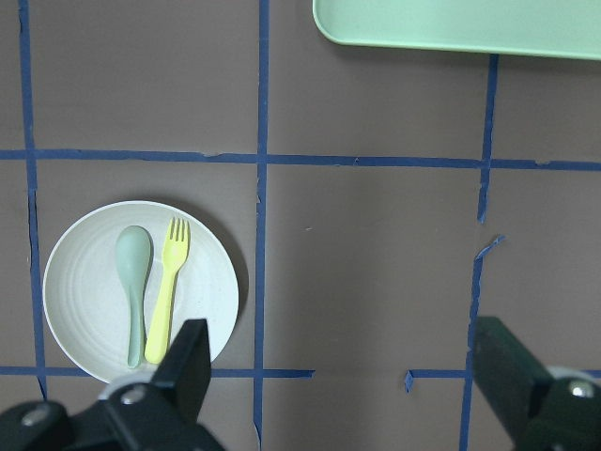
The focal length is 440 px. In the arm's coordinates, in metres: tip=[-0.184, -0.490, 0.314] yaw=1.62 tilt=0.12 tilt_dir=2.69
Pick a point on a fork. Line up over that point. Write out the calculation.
Fork: at (176, 246)
Going straight down, the gripper lands at: (308, 231)
Error right in the image ≈ -0.139 m
Error up in the image ≈ -0.012 m
Image right, in the arm's axes = (cos(yaw), sin(yaw)) = (cos(1.62), sin(1.62)) = (-0.049, 0.999)
Image up, in the arm's axes = (-sin(yaw), cos(yaw)) = (-0.999, -0.049)
Move = error right * image right + error up * image up = -0.139 * (-0.049, 0.999) + (-0.012) * (-0.999, -0.049) = (0.019, -0.138) m
Target = tip + move = (-0.184, -0.490) + (0.019, -0.138) = (-0.165, -0.628) m
Length of the move = sqrt(0.019^2 + (-0.138)^2) = 0.139 m
Lined up before the move (within 0.02 m)? 0.139 >= 0.02, so no
